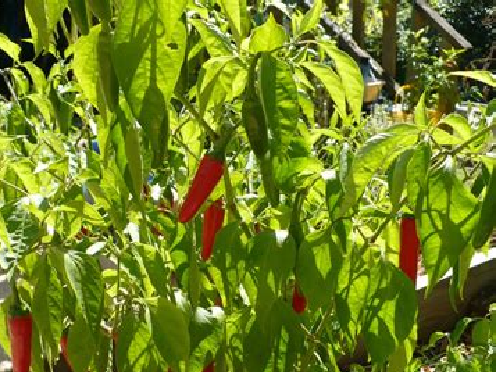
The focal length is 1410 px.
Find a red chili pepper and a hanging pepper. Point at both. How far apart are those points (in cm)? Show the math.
Red chili pepper: pixel (21, 347), depth ≈ 131.5 cm
Hanging pepper: pixel (206, 176), depth ≈ 121.3 cm
Difference in the image plane ≈ 23.0 cm
Depth difference = 131.5 - 121.3 = 10.2 cm
Total distance = √(difference in the image plane² + depth difference²) = √(23.0² + 10.2²) = 25.2 cm
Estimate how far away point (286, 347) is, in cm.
127.5
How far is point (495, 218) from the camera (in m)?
1.134
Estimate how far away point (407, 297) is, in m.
1.208
